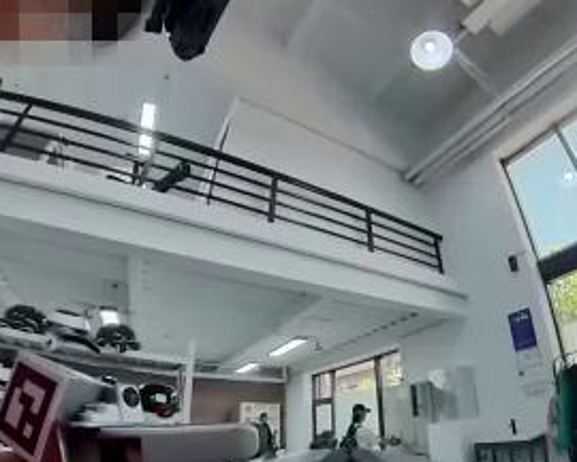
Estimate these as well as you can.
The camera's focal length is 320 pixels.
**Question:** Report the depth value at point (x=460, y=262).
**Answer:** Around 363.5cm

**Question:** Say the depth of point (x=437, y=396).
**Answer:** Around 301.8cm

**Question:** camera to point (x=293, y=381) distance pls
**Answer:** Around 643.4cm

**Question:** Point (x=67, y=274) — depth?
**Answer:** Around 321.6cm

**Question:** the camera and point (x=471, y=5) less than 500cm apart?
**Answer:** Yes

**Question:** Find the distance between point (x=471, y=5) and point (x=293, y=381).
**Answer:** Around 698.2cm

